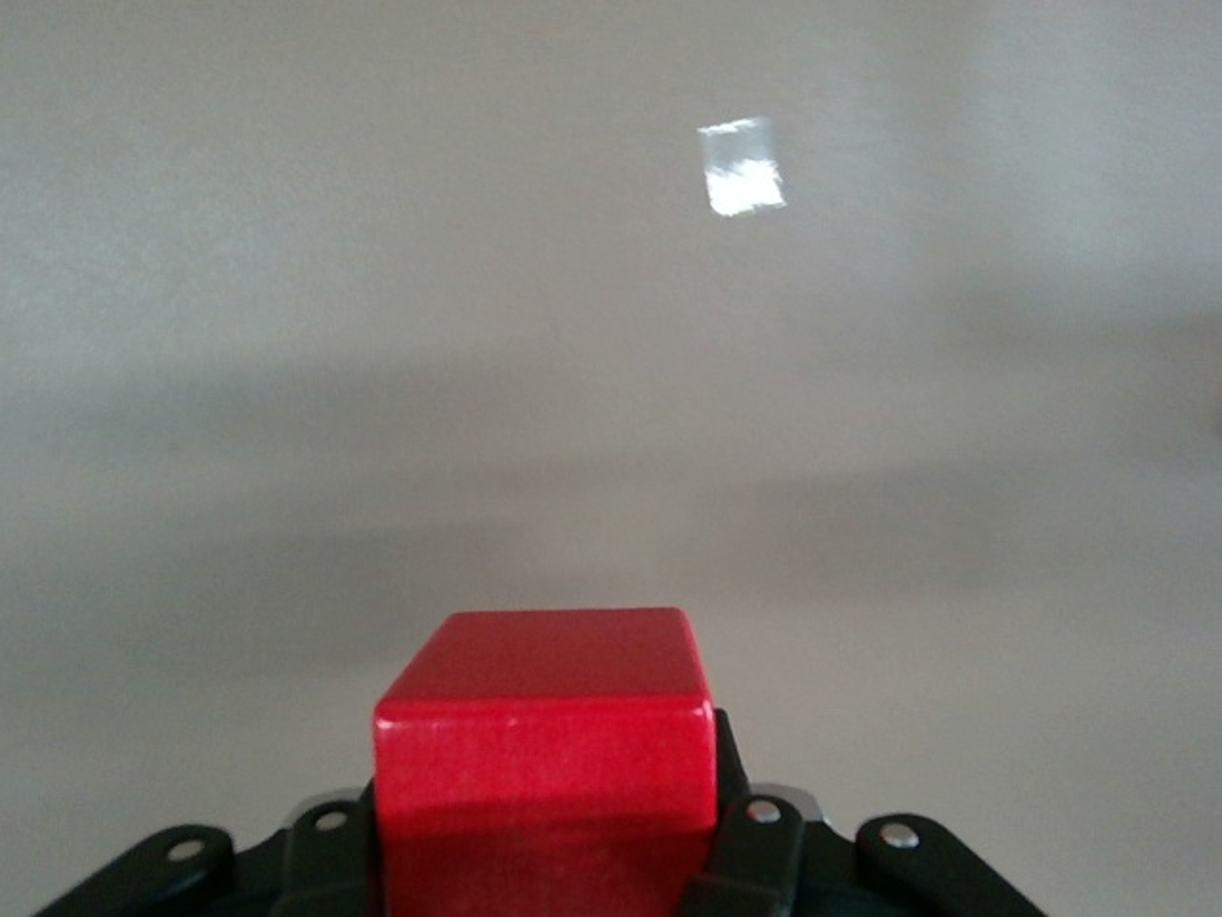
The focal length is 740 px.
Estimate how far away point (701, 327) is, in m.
0.274
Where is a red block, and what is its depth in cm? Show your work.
Position in the image: (545, 740)
Opposite edges: (377, 763), (715, 763)
Size in pixels = 715 - 377 = 338 px
Actual size ~ 5.0 cm
Depth = focal length * actual size / size in pixels = 740 * 5.0 / 338 = 10.9 cm
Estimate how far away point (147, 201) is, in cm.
25.7
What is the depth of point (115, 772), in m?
0.310
